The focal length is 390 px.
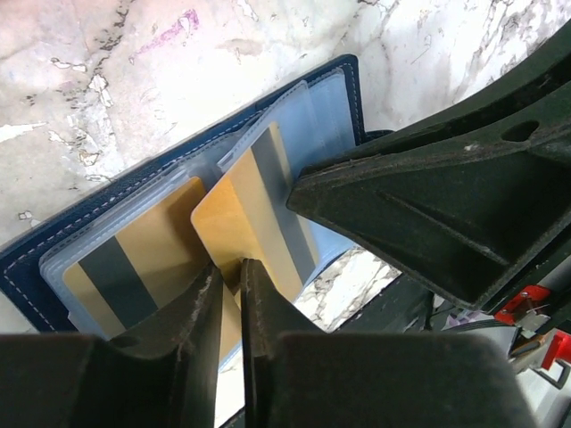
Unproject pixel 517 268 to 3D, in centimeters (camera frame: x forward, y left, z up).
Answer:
(13.2, -7.6, -1.8)

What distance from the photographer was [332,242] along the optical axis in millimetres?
203

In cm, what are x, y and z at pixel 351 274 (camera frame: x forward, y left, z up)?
(24.7, -4.1, -3.8)

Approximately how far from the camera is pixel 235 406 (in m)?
0.208

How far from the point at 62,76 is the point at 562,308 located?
0.168 metres

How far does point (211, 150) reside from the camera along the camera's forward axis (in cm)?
13.7

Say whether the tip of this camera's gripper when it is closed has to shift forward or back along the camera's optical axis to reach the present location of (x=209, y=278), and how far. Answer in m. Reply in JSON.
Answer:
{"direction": "back", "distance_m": 0.033}

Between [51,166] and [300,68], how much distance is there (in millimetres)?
100

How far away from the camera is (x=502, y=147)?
11.8cm

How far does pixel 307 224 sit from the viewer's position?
0.181 metres

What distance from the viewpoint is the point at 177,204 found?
12.7 centimetres

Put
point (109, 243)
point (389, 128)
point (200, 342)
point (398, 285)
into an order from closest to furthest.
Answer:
point (200, 342), point (109, 243), point (389, 128), point (398, 285)

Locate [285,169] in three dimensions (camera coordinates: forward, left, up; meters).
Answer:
(0.159, 0.000, 0.018)

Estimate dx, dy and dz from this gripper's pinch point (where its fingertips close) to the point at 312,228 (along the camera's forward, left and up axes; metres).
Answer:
(0.037, -0.032, 0.014)

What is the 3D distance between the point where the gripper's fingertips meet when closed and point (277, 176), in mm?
39

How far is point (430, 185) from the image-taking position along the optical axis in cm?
13.7

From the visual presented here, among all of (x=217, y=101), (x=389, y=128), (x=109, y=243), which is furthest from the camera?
(x=389, y=128)

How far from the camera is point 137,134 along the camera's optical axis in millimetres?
117

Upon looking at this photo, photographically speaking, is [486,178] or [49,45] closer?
[49,45]

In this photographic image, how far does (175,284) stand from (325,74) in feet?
0.347

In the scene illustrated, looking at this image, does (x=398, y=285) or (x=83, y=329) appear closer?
(x=83, y=329)

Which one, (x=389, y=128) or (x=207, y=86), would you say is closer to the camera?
(x=207, y=86)

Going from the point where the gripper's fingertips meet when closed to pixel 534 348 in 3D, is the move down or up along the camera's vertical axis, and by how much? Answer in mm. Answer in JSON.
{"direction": "down", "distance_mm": 257}

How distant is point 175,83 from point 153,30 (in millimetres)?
16

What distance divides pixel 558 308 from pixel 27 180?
16.9cm

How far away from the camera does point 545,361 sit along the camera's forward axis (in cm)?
123.6

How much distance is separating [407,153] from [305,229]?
6.2cm
